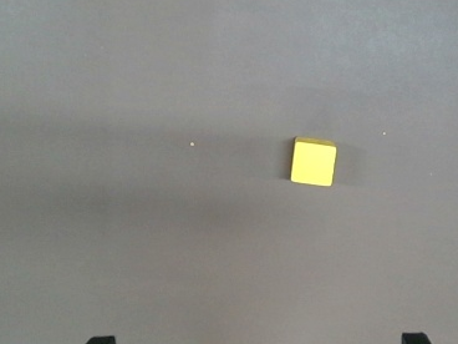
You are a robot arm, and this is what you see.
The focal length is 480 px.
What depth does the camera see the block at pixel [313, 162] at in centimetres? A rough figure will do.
57 centimeters
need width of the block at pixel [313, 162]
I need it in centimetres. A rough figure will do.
5 centimeters
